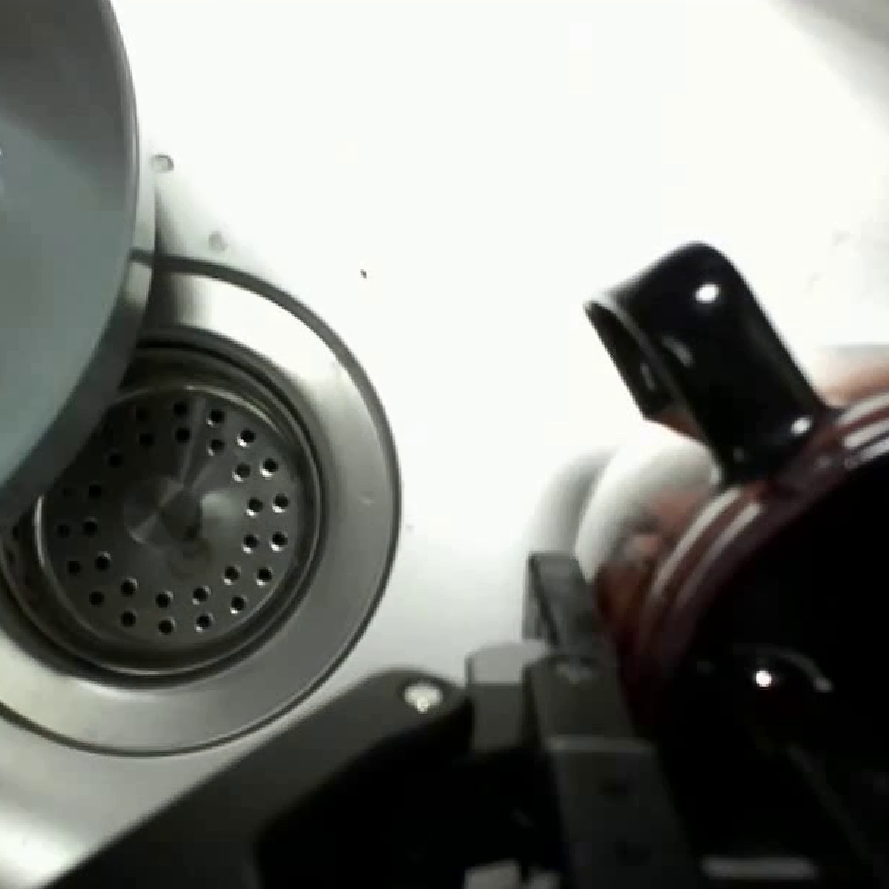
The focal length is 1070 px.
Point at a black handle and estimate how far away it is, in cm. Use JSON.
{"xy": [683, 326], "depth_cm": 13.6}
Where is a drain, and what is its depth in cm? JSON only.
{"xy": [157, 557], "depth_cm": 26.2}
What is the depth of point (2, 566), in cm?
26.2
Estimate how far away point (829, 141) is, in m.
0.268
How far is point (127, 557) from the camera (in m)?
0.262
